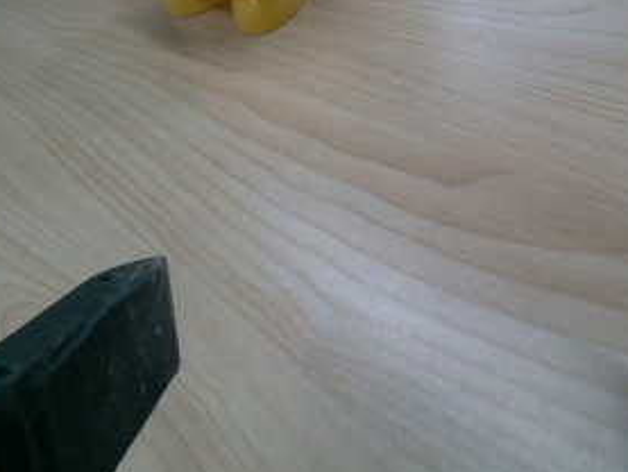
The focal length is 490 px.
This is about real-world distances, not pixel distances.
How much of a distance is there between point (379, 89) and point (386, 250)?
0.079 m

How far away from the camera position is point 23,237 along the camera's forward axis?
0.660ft

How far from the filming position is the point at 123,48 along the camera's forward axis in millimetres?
282

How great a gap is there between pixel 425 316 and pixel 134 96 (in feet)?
0.606

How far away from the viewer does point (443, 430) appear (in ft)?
0.352

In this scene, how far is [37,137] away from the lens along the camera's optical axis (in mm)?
247

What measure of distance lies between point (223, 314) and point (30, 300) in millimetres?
74

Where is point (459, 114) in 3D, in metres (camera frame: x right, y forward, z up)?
(0.051, 0.170, 0.043)

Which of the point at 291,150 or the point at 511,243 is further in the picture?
the point at 291,150

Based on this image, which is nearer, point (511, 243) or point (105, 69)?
point (511, 243)

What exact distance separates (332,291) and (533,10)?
150 millimetres

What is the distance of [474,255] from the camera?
0.133 m

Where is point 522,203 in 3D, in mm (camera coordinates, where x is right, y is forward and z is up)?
(61, 138, 10)

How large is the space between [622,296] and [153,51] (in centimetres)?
25.0

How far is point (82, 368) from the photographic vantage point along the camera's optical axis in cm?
6.9

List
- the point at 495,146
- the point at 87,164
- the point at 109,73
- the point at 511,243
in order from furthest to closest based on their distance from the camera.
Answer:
1. the point at 109,73
2. the point at 87,164
3. the point at 495,146
4. the point at 511,243

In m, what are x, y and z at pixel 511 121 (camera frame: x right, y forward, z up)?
(0.067, 0.160, 0.039)

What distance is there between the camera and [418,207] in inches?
5.89

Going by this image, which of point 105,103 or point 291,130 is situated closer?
point 291,130

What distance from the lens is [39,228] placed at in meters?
0.202

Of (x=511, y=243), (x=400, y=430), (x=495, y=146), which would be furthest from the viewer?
(x=495, y=146)

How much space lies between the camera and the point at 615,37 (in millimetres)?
171

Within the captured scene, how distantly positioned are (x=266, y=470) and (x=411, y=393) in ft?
0.125
